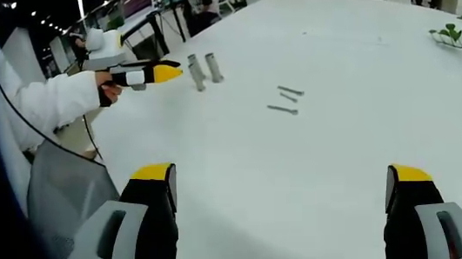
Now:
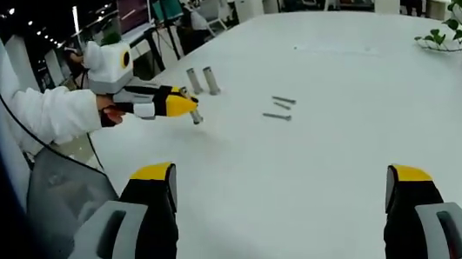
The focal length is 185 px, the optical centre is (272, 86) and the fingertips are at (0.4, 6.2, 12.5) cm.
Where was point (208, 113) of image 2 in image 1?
[210, 102]
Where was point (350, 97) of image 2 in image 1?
[360, 91]
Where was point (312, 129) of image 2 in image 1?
[320, 125]
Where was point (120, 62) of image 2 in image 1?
[117, 43]
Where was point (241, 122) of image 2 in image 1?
[244, 114]
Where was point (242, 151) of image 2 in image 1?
[244, 146]
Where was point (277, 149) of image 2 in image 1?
[281, 145]
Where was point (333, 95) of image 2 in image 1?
[343, 87]
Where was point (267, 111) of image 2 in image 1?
[272, 103]
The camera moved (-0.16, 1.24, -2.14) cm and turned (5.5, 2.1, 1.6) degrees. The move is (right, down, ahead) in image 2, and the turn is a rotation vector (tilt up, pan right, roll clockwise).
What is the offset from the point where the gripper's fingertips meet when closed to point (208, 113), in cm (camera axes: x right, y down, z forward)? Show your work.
In image 1: (210, 102)
Lens distortion: small
Corrected for the turn = (210, 102) rotated by (-5.5, -2.1, -1.6) degrees = (202, 122)
Disparity in y = 122 - 113 = 9 px, too small to triangulate
Depth by eye ≈ 35.7 cm
Right of the camera ≈ -13.1 cm
Down from the camera ≈ 5.6 cm
Offset = (right, down, depth) - fingertips = (-13.1, 5.6, 35.7) - (0.4, 6.2, 12.5) = (-13.5, -0.6, 23.2) cm
Between the fingers? no
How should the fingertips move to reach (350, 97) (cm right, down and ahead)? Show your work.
In image 1: (360, 91)
Lens distortion: small
Corrected for the turn = (360, 91) rotated by (-5.5, -2.1, -1.6) degrees = (353, 106)
Disparity in y = 106 - 97 = 9 px, too small to triangulate
Depth by eye ≈ 32.2 cm
Right of the camera ≈ 14.4 cm
Down from the camera ≈ 2.2 cm
Offset = (right, down, depth) - fingertips = (14.4, 2.2, 32.2) - (0.4, 6.2, 12.5) = (14.0, -4.0, 19.7) cm
Between the fingers? no
